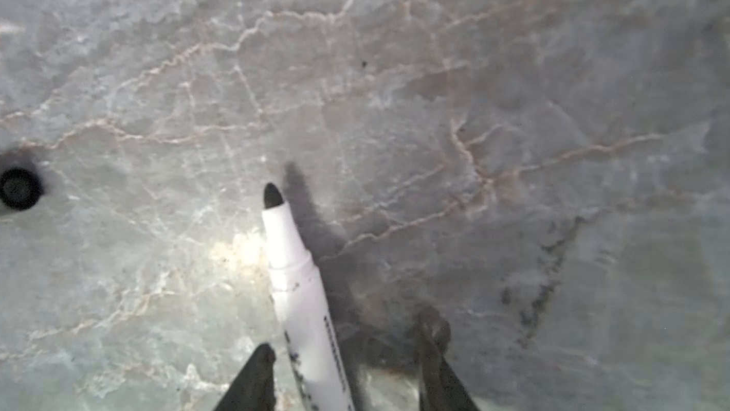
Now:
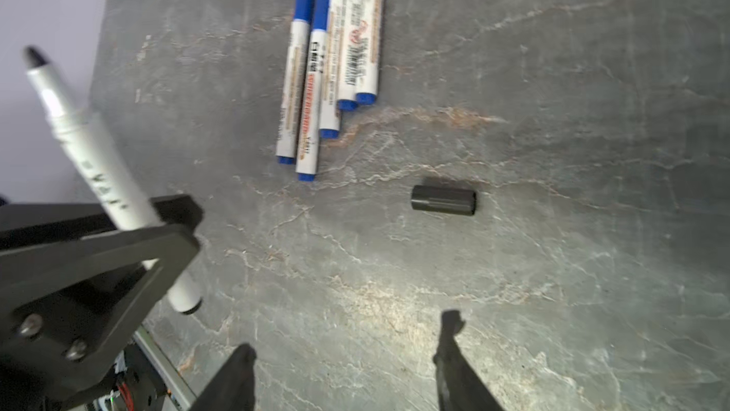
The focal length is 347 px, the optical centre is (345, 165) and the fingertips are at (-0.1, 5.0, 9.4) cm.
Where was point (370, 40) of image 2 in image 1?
out of view
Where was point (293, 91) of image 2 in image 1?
out of view
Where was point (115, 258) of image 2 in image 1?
out of view
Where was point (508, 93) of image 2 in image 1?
out of view
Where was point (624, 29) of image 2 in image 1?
out of view
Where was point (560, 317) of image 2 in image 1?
[191, 314]
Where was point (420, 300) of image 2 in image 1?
[41, 349]
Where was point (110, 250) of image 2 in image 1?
out of view
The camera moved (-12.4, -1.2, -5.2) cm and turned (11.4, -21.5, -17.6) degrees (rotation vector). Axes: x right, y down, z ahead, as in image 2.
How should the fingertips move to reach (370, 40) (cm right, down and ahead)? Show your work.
Match in image 1: out of view, so can't triangulate
Depth by eye ≈ 22.3 cm
Right of the camera ≈ 1.6 cm
Down from the camera ≈ -7.5 cm
From the fingertips = (right, down, depth) − fingertips = (1.6, -7.5, 22.3) − (-0.1, 5.0, 9.4) = (1.7, -12.5, 12.9) cm
If I closed now, would that point be between the fingertips? no
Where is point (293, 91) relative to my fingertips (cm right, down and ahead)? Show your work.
Match in image 1: out of view, so can't triangulate
Depth by eye ≈ 26.3 cm
Right of the camera ≈ -4.0 cm
Down from the camera ≈ -5.3 cm
From the fingertips = (right, down, depth) − fingertips = (-4.0, -5.3, 26.3) − (-0.1, 5.0, 9.4) = (-3.9, -10.3, 16.9) cm
If I closed now, would that point be between the fingertips? no
